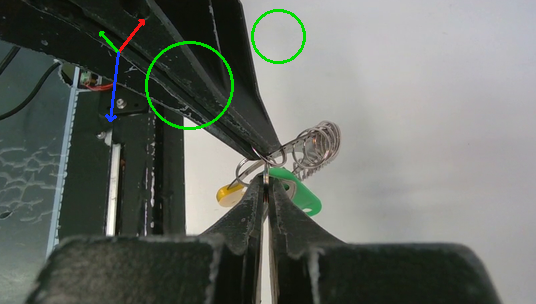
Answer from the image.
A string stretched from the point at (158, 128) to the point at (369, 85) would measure 330 mm.
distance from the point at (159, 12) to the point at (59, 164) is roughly 389 mm
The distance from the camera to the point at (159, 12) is 95 mm.
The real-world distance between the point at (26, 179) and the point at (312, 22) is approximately 492 mm.
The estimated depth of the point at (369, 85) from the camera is 448 mm.
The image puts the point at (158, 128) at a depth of 417 mm.
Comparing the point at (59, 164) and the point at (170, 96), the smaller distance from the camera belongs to the point at (170, 96).
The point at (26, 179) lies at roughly 379 mm from the camera.
